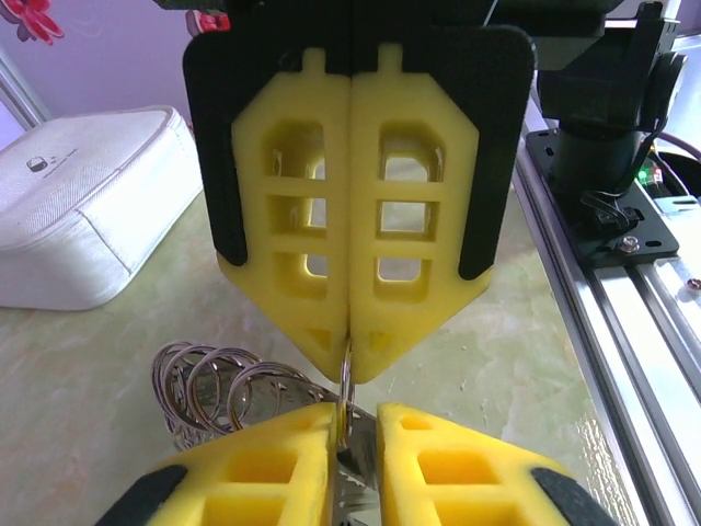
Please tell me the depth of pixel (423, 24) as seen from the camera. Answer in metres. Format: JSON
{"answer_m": 0.062}
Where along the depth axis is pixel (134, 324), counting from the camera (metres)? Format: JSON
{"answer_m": 0.393}
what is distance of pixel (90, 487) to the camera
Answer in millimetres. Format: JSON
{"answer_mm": 287}
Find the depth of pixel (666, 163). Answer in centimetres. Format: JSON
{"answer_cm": 39.7}
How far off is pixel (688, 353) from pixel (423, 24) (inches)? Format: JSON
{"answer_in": 12.0}
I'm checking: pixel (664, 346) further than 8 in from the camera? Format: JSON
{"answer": true}
